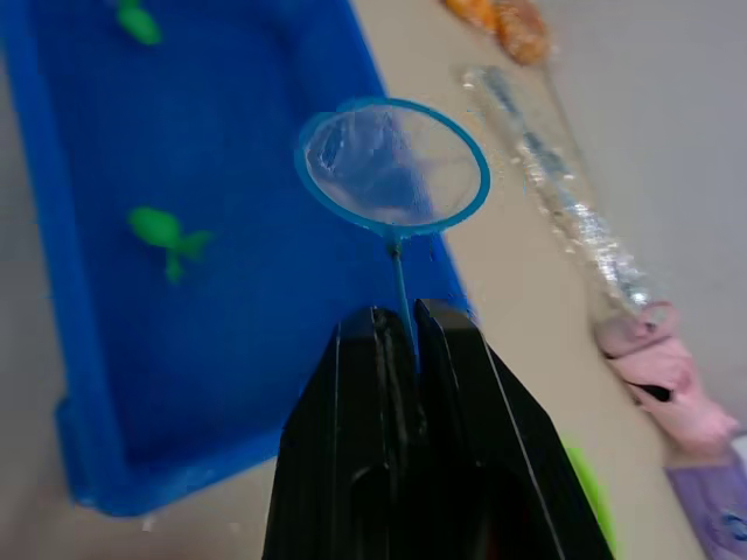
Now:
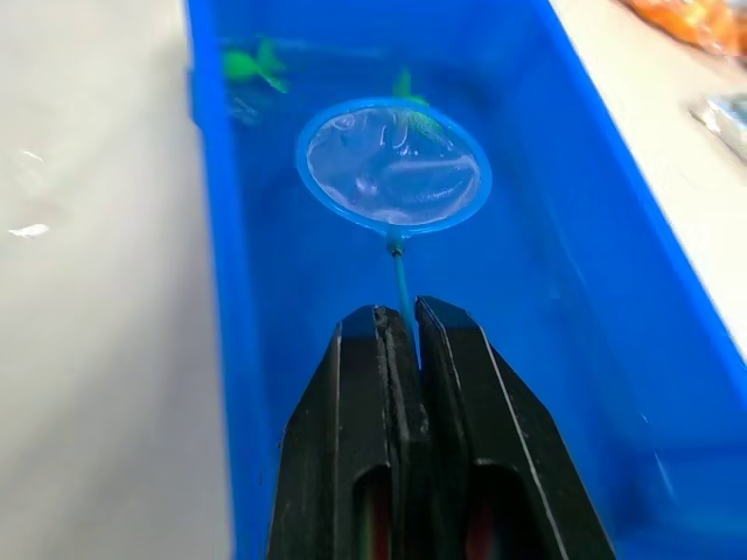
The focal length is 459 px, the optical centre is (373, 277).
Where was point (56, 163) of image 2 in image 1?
out of view
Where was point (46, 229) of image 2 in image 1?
out of view
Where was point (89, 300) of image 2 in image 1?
out of view
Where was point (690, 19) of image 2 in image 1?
out of view
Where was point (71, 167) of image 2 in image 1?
out of view
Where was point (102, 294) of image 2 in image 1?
out of view
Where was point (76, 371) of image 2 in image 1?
out of view
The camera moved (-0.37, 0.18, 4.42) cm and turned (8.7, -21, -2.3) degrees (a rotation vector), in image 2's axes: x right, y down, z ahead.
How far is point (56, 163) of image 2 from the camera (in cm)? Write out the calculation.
Same point in image 1: out of view, so can't triangulate
Depth ≈ 21.3 cm
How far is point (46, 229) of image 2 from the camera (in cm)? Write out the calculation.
Same point in image 1: out of view, so can't triangulate
Depth ≈ 19.5 cm
